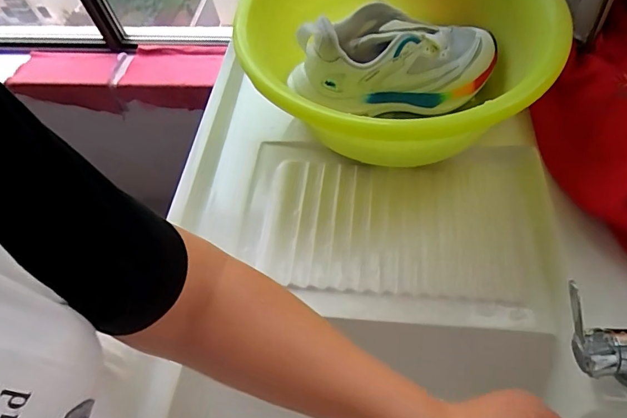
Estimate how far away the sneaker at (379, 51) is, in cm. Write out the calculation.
Edges: (296, 31), (485, 83)
Physical size across the view ~ 25.7 cm
Apparent size = sqrt((485 - 296)**2 + (83 - 31)**2) = 196 px
Focal length ~ 430 px
Distance from the camera = focal length * physical size / apparent size = 430 * 25.7 / 196 = 56.4 cm
